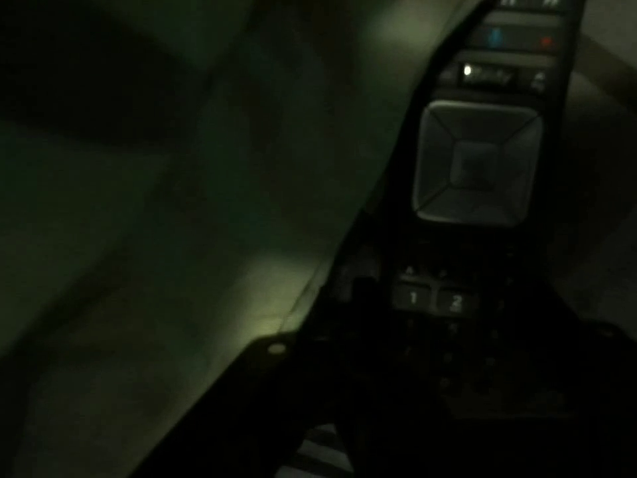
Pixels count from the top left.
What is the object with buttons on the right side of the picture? A black remote control
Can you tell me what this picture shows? A dark, dimly lit view of a black remote control with a square silver pad, seen beside some greenish, fabric-like material and above the dark shape of a gripper.
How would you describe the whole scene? The scene is very dark, with only faint light picking out a few details. On the right is a black remote control with a square grey navigation pad and keys marked 1 and 2, and on the left is a dull greenish surface that looks like cloth. A black shape, likely the gripper, fills the bottom of the view.
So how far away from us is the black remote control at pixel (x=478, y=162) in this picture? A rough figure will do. Depth: 13 cm.
